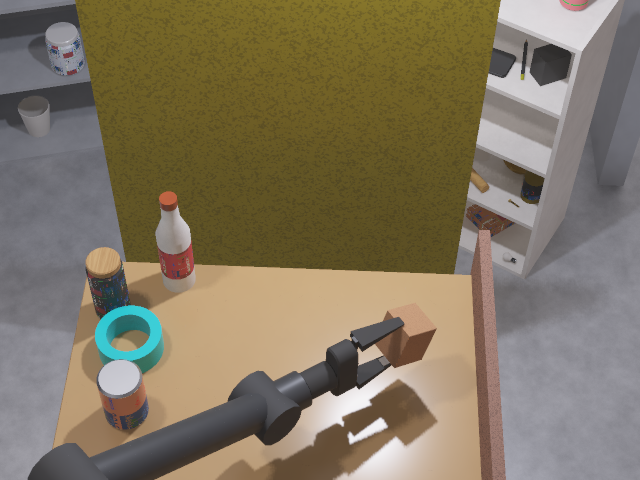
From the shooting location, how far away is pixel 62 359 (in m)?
2.85

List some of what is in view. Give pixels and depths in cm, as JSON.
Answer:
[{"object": "can", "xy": [122, 394], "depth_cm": 188.3}, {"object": "bottle", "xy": [174, 246], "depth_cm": 203.5}]

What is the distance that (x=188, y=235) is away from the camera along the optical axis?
6.710ft

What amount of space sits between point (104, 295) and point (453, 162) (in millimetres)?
741

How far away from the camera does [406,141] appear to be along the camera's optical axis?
7.476 feet

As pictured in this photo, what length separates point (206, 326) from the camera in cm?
209.7

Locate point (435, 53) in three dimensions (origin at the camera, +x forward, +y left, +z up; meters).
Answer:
(2.096, -0.206, 0.332)

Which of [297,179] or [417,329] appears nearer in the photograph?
[417,329]

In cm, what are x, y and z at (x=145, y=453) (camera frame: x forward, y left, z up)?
(155.4, 23.0, -28.2)

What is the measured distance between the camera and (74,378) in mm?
2028

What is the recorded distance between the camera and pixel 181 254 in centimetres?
205.8

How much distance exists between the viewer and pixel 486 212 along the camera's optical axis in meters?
3.09

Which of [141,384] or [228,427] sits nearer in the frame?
[228,427]

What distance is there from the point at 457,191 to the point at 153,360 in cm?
73.6

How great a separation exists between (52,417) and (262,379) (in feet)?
3.54

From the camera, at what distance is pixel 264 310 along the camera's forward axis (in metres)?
2.12

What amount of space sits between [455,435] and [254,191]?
71.4 cm

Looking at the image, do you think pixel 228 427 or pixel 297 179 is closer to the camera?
pixel 228 427
